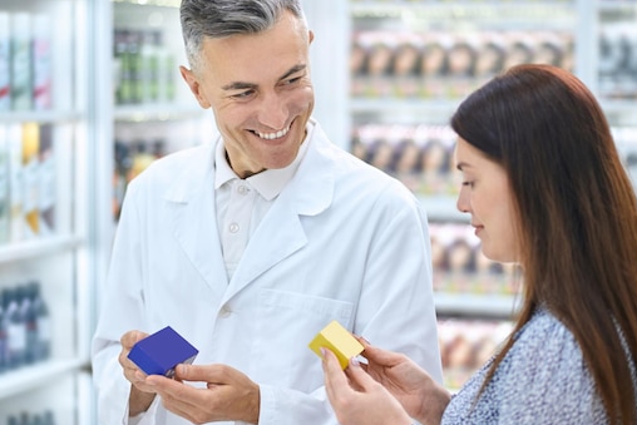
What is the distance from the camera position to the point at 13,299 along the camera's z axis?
384 centimetres

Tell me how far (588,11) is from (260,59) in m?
3.62

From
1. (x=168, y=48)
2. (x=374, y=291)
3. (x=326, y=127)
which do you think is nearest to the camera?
(x=374, y=291)

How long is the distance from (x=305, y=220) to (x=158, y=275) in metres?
0.30

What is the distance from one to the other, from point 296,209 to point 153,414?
1.51ft

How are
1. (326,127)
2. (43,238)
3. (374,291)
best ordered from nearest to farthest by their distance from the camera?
(374,291)
(43,238)
(326,127)

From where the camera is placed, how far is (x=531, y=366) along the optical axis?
144 cm

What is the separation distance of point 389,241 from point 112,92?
7.84 ft

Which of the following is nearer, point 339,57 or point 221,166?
point 221,166

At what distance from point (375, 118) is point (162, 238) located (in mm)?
3832

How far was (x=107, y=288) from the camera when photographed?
216 cm

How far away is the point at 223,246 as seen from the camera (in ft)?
6.81

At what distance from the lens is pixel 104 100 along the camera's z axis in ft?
13.0

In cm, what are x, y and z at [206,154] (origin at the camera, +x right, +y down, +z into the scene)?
(-22, -11, 218)

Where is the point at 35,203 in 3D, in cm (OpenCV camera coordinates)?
(-100, -3, 390)

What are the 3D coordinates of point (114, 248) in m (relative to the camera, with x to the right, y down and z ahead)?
(-0.40, 0.07, 2.20)

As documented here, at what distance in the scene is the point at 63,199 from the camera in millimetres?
4053

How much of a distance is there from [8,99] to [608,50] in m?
2.87

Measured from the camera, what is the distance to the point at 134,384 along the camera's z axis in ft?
6.21

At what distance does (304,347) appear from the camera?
1948 mm

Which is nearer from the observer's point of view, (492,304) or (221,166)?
(221,166)

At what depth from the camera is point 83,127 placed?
402 centimetres

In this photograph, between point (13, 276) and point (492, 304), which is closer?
point (13, 276)
